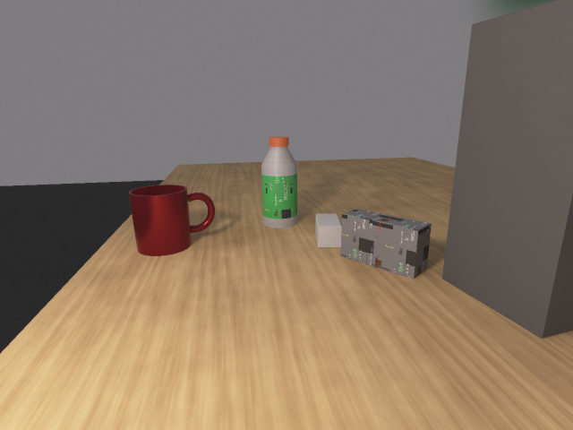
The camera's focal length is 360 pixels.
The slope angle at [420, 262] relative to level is 90°.
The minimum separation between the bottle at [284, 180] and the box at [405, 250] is 12.7 centimetres.
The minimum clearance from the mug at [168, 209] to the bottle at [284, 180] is 8.6 centimetres.
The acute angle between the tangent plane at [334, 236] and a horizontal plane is 90°.
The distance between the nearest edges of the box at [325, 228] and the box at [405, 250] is 1.7 centimetres.
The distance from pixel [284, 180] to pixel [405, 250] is 21.9 centimetres.
